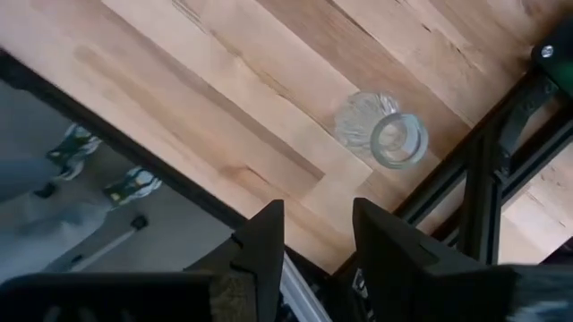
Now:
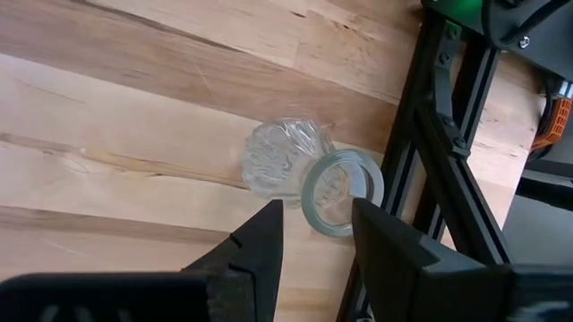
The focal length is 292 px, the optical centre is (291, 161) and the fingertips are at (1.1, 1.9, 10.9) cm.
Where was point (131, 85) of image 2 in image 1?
[294, 31]
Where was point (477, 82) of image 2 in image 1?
[554, 139]
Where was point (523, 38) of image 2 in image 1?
out of view
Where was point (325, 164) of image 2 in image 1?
[392, 118]
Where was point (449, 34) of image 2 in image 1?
[544, 88]
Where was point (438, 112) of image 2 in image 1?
[499, 143]
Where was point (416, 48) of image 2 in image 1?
[510, 91]
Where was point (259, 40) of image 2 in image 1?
[388, 35]
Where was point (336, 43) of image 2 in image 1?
[444, 59]
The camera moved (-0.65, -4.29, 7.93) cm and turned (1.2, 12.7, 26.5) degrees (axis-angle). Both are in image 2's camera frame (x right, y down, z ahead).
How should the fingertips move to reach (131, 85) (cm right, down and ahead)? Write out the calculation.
Match in image 1: (294, 31)
Lens distortion: small
With the camera's turn undone = (294, 31) rotated by (-1.2, -12.7, -26.5) degrees = (171, 60)
Parallax in x = 171 − 131 = 40 px
Pixels from centre = 171 − 291 = -120 px
Depth = (focal length × move right − pixels from centre × move ahead) / parallax = (292 × (-0.65) − (-120) × 7.93) / 40 = (-189.8 − (-951.6)) / 40 = 761.8 / 40 = 19.0 cm
Right of the camera = (x − centre x) × depth / focal length = (131 − 291) × 19.0 / 292 = -10.4 cm
Down from the camera = (y − centre y) × depth / focal length = (85 − 161) × 19.0 / 292 = -4.9 cm
From the fingertips = (right, down, depth) − fingertips = (-10.4, -4.9, 19.0) − (1.1, 1.9, 10.9) = (-11.5, -6.8, 8.1) cm
If I closed now, would that point be between the fingertips? no
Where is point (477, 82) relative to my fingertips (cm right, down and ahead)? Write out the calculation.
Match in image 1: (554, 139)
Lens distortion: small
With the camera's turn undone = (554, 139) rotated by (-1.2, -12.7, -26.5) degrees = (427, 63)
Parallax in x = 427 − 477 = -50 px
Pixels from centre = 427 − 291 = 136 px
Depth = (focal length × move right − pixels from centre × move ahead) / parallax = (292 × (-0.65) − 136 × 7.93) / (-50) = (-189.8 − 1078.48) / (-50) = -1268.28 / (-50) = 25.4 cm
Right of the camera ≈ 16.4 cm
Down from the camera ≈ -6.9 cm
From the fingertips = (right, down, depth) − fingertips = (16.4, -6.9, 25.4) − (1.1, 1.9, 10.9) = (15.3, -8.8, 14.5) cm
If I closed now, would that point be between the fingertips? no
